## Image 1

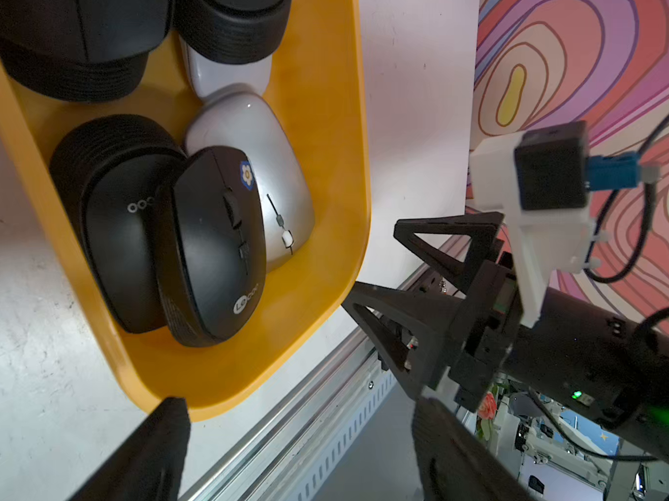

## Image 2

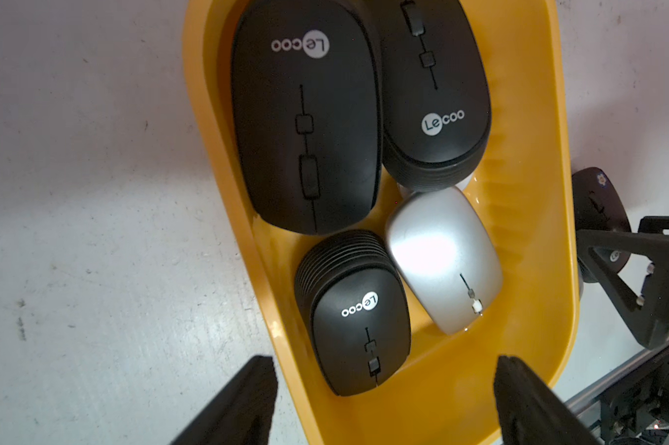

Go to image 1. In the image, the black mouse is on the left.
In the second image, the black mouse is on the right.
